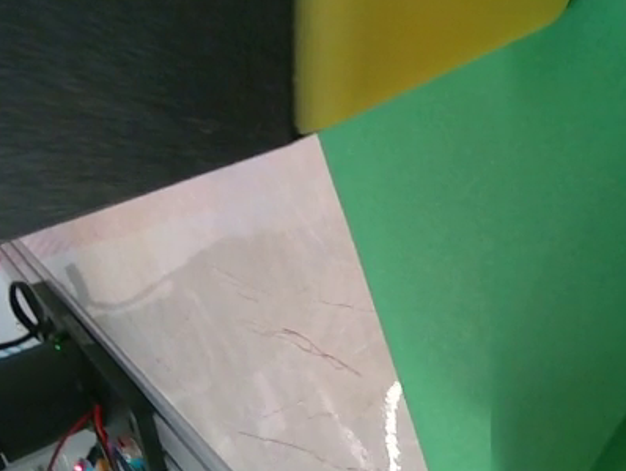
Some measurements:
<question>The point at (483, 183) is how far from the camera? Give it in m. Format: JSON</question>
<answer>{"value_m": 0.095}</answer>
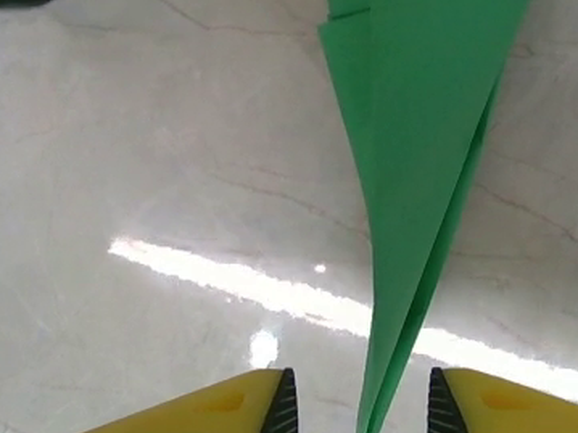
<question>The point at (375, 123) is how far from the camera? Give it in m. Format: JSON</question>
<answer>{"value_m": 0.119}</answer>
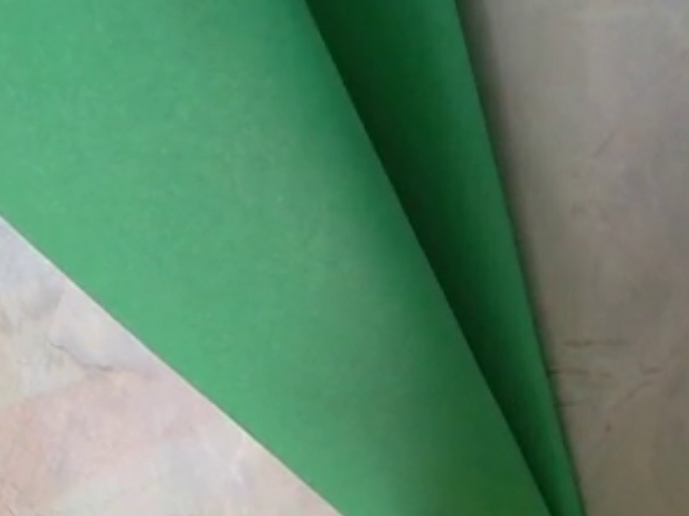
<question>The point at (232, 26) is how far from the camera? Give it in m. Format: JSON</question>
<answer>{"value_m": 0.079}</answer>
